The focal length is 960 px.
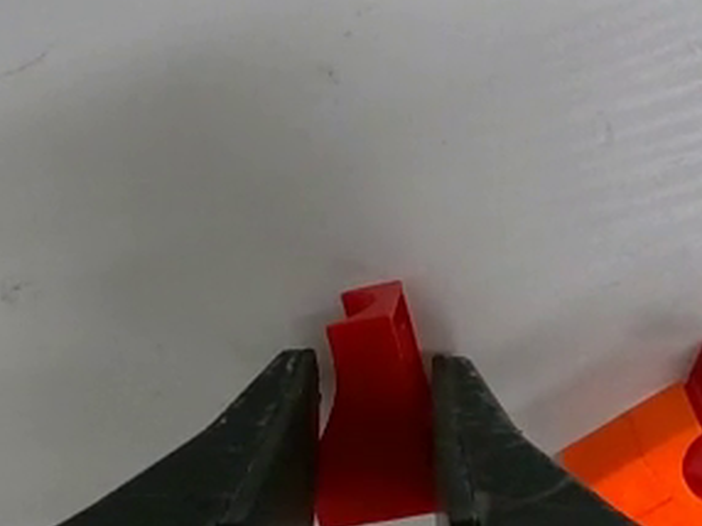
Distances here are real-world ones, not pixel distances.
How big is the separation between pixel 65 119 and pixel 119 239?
0.065ft

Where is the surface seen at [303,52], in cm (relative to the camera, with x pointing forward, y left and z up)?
(14.0, 0.7, 3.0)

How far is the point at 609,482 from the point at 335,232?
0.181ft

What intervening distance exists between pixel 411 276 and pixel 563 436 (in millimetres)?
35

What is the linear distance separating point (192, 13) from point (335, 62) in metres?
0.022

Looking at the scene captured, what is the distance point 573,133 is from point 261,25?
4.7 centimetres

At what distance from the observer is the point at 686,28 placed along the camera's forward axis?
13.0 centimetres

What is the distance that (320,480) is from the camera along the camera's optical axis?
14.4 centimetres

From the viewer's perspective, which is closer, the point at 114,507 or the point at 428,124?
the point at 114,507

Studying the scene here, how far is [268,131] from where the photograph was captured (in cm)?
14.4

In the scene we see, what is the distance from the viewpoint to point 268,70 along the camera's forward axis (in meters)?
0.141

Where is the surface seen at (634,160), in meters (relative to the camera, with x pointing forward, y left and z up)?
(0.137, -0.041, 0.015)

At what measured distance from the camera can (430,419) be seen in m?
0.144

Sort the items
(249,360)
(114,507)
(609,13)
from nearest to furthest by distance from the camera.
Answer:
(114,507)
(609,13)
(249,360)

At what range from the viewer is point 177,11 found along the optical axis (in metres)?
0.141

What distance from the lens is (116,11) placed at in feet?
0.467

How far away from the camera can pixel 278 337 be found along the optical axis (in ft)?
0.502

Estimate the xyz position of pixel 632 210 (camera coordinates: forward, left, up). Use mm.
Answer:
(139, -41, 8)

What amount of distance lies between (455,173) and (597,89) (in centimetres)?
2.4

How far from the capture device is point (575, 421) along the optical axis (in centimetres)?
14.9

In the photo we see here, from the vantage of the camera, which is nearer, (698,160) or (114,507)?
(114,507)

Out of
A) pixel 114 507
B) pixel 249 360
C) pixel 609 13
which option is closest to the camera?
pixel 114 507

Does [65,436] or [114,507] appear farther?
[65,436]
